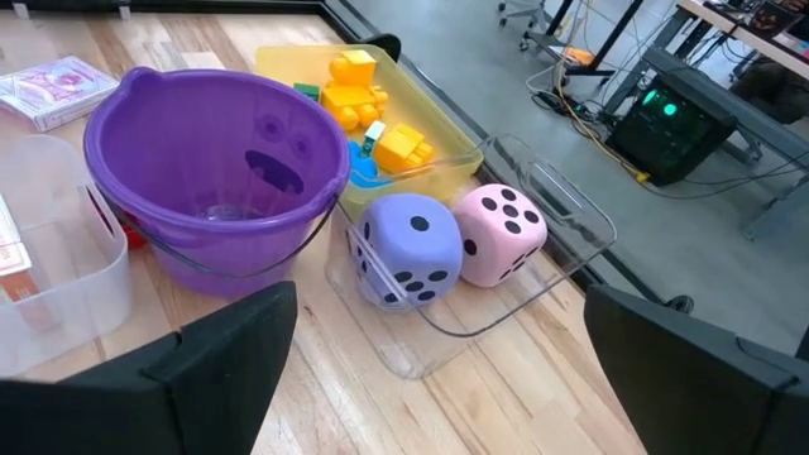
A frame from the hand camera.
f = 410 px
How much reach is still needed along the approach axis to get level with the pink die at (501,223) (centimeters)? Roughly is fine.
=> 28 centimeters.
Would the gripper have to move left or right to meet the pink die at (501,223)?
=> Right.
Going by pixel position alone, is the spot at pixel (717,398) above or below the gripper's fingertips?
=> The spot at pixel (717,398) appears below the gripper's fingertips in the image.
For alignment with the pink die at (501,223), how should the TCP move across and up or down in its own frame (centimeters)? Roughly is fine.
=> Go 8 centimeters right and 8 centimeters down.
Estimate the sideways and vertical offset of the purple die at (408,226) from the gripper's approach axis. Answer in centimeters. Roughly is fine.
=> 1 centimeter to the left, then 7 centimeters down.
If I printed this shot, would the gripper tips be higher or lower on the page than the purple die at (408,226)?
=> In the shot, the gripper tips appear lower than the purple die at (408,226).
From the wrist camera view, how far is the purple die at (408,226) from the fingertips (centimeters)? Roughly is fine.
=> 24 centimeters.
